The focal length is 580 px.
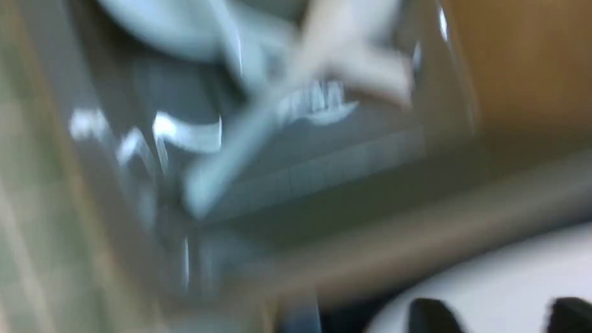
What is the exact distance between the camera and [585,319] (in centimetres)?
10.4

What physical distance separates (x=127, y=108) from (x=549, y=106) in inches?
7.37

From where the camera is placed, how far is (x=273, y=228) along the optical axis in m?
0.233

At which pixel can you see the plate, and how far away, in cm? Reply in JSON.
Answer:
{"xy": [533, 259], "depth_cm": 29.0}

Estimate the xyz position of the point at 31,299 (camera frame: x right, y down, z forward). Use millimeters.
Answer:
(-110, 56, 237)

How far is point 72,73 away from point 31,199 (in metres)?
0.096

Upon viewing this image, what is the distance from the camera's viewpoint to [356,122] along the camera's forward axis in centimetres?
27.8

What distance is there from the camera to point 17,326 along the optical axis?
9.24 inches

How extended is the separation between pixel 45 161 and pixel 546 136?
217 mm

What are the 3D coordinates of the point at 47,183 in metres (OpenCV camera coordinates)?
(-0.105, 0.007, 0.241)

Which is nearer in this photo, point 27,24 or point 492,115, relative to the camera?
point 27,24

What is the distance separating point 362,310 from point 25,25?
189 millimetres

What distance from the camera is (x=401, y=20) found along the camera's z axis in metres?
0.284

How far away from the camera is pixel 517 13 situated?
268 millimetres

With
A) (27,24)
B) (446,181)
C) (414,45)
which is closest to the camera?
(27,24)

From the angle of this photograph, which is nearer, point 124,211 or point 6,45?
point 124,211

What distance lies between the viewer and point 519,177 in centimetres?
22.0

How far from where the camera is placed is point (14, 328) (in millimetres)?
234

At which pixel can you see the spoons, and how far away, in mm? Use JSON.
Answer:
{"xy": [244, 42], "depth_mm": 249}
